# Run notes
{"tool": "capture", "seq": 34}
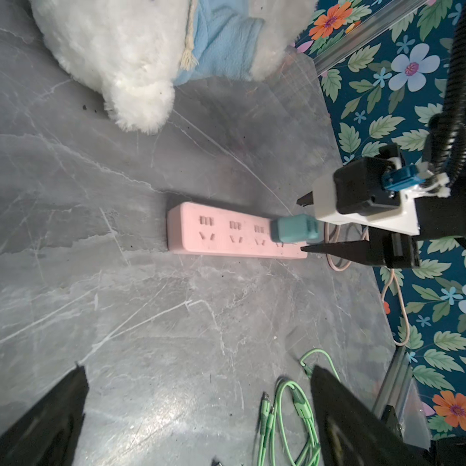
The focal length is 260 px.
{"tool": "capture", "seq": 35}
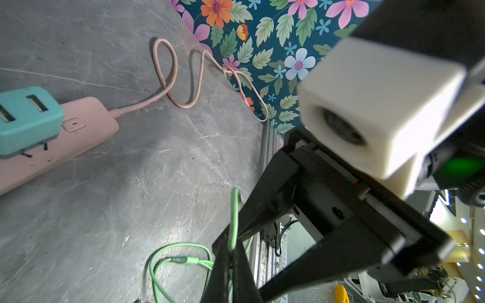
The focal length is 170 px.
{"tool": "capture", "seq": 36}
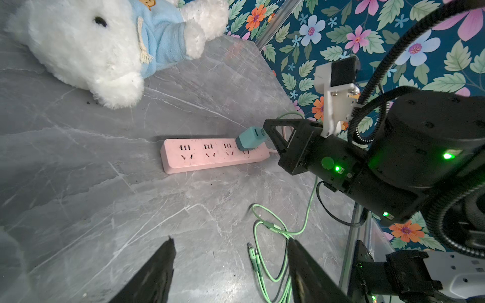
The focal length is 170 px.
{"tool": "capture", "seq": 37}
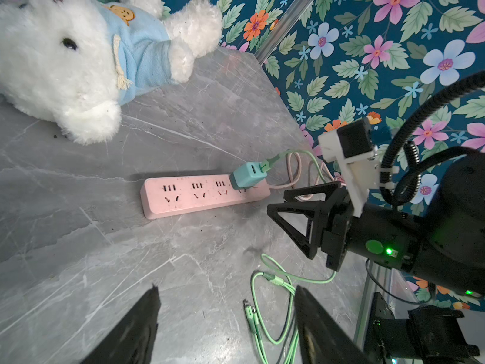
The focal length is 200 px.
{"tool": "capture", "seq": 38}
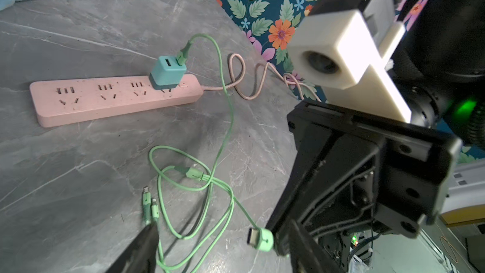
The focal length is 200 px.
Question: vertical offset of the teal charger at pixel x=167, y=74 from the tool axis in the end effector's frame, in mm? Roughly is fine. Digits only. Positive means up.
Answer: 7

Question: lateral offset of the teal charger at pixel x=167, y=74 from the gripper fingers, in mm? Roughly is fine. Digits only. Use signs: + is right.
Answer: -85

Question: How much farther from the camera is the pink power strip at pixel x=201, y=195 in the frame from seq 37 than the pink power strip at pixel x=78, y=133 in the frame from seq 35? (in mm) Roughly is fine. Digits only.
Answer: 118

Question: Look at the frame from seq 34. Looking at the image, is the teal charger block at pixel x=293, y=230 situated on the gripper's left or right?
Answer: right

